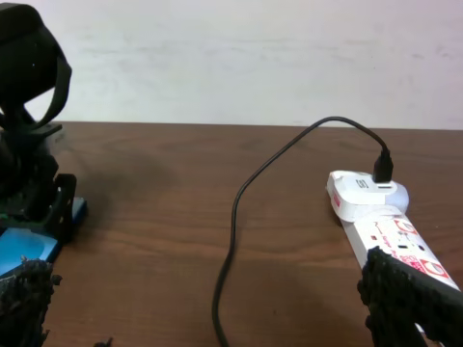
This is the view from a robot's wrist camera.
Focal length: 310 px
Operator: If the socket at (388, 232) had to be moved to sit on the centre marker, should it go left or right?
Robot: Left.
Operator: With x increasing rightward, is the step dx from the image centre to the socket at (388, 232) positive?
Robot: Yes.
